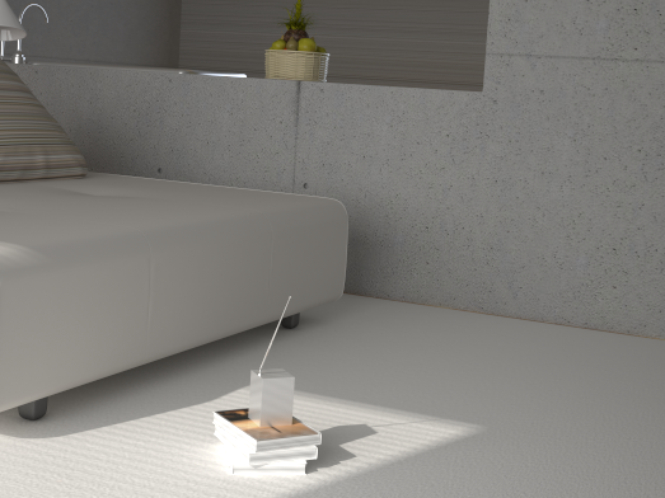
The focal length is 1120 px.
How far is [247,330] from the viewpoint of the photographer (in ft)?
14.8

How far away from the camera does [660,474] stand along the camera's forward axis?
306 centimetres

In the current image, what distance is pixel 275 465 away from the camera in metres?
2.87

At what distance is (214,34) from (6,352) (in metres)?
7.78

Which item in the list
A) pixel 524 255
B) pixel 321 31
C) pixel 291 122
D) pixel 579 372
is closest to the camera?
pixel 579 372

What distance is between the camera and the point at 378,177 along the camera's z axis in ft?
17.5

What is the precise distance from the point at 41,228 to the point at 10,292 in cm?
46

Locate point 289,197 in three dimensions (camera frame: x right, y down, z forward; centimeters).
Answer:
(-18, -22, 470)

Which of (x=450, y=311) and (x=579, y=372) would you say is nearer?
(x=579, y=372)

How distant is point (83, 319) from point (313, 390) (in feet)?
2.81

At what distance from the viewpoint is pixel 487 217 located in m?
5.13

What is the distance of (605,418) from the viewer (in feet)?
11.7

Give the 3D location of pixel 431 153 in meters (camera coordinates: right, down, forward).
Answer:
(0.46, -0.45, 5.22)

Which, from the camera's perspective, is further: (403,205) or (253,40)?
(253,40)

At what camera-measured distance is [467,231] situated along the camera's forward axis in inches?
204

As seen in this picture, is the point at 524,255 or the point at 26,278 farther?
the point at 524,255

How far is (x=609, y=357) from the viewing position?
4.43 metres

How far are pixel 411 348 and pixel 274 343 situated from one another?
53 cm

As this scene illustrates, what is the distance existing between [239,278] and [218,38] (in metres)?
6.74

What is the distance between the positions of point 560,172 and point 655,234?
1.62 feet

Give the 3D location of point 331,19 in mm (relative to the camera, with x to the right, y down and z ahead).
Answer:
(-11, -2024, 9833)

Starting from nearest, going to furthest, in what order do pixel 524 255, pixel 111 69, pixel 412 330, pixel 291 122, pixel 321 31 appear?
pixel 412 330 → pixel 524 255 → pixel 291 122 → pixel 111 69 → pixel 321 31

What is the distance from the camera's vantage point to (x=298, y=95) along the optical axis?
18.0 feet
